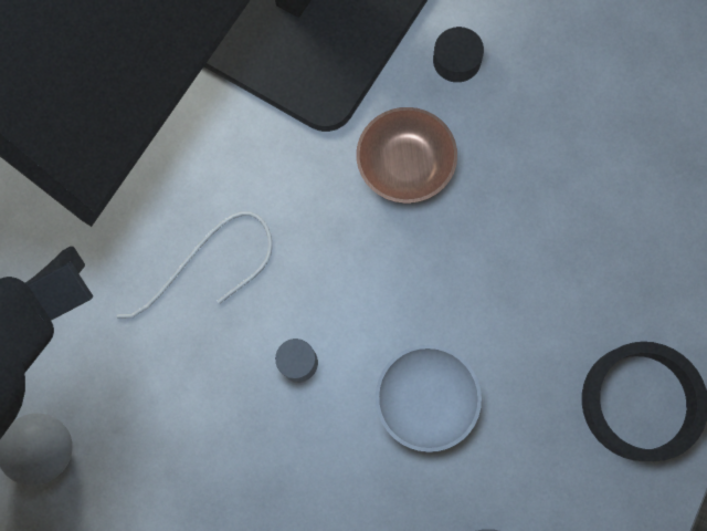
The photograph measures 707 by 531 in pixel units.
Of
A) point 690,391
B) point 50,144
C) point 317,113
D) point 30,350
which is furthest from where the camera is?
point 317,113

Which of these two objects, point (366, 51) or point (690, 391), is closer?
point (690, 391)

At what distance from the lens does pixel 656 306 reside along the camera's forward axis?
706 mm

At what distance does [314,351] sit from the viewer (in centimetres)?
68.7

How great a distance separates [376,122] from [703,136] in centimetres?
28.9

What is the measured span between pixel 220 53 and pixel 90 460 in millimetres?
374

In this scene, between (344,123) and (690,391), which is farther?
(344,123)

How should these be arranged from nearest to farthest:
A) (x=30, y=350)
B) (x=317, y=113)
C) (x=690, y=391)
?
1. (x=30, y=350)
2. (x=690, y=391)
3. (x=317, y=113)

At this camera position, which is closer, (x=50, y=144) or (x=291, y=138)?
(x=50, y=144)

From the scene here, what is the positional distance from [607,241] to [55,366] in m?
0.484

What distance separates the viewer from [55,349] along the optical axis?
28.24 inches

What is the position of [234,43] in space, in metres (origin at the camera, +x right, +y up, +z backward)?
(-0.108, 0.202, -0.765)

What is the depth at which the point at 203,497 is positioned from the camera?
2.247 feet

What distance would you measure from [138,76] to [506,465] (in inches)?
16.22

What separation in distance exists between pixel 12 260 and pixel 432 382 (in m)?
0.381

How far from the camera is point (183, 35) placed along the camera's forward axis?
56.9 cm

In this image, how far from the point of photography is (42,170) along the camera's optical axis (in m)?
0.502

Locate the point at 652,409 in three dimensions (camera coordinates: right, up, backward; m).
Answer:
(0.245, -0.118, -0.687)

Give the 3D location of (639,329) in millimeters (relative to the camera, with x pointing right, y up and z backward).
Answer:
(240, -53, -703)

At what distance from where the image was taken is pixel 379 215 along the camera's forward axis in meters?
0.733

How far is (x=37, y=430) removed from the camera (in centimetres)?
65.1

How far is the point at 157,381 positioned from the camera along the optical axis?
0.708 m

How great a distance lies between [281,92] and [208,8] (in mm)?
178
